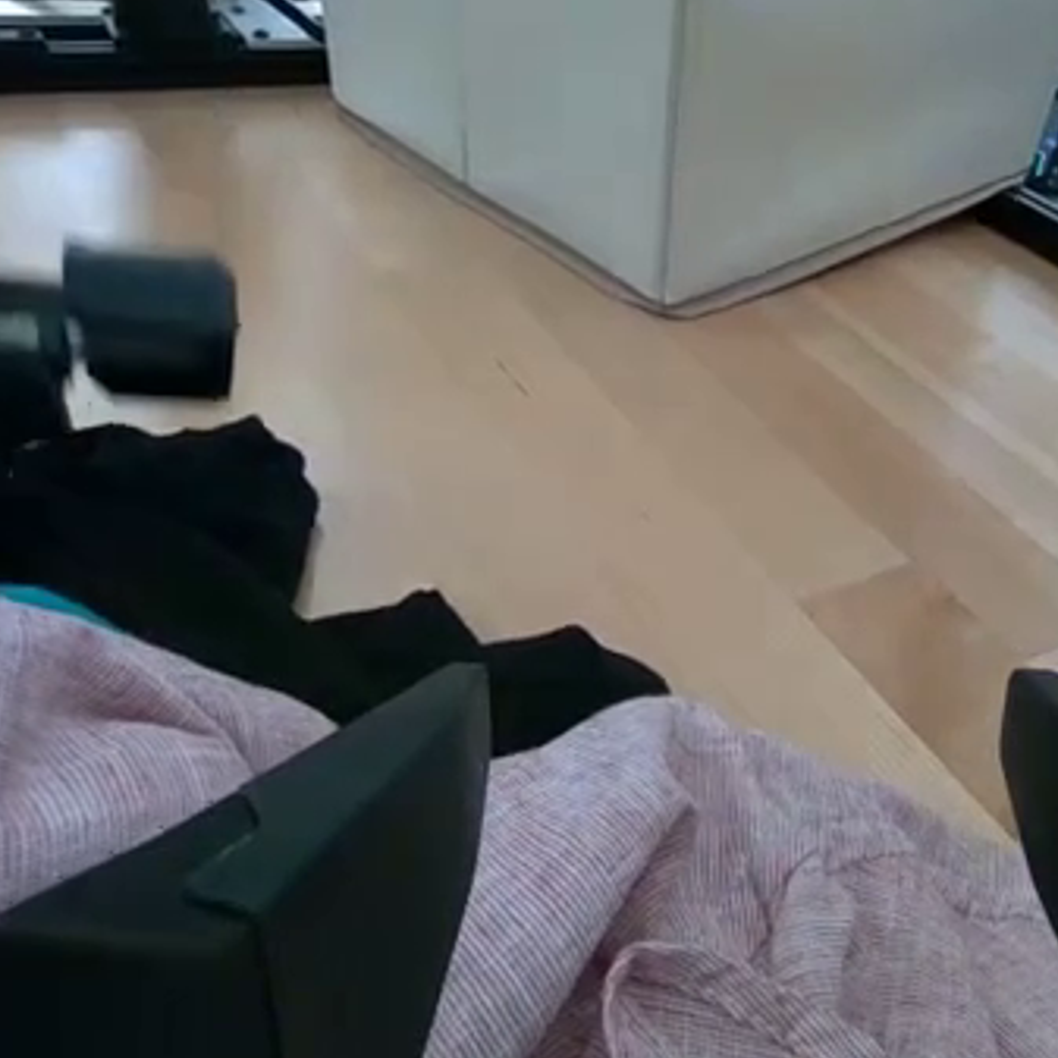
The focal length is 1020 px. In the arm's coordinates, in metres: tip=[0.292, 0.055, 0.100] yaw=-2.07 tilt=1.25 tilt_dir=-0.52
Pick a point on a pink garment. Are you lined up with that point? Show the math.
Pink garment: pixel (698, 890)
Where the gripper would land if lowered straight down: (708, 1026)
Offset right in the picture ~ -0.002 m
Offset up in the picture ~ 0.020 m
Picture right, in the arm's axes = (cos(yaw), sin(yaw)) = (cos(-2.07), sin(-2.07)) = (-0.479, -0.878)
Picture up, in the arm's axes = (-sin(yaw), cos(yaw)) = (0.878, -0.479)
Move = offset right * picture right + offset up * picture up = -0.002 * (-0.479, -0.878) + 0.020 * (0.878, -0.479) = (0.019, -0.008) m
New position = tip + move = (0.292, 0.055) + (0.019, -0.008) = (0.311, 0.047) m
Length of the move = sqrt(0.019**2 + (-0.008)**2) = 0.021 m
Lined up (within 0.02 m)? 0.021 >= 0.02, so no
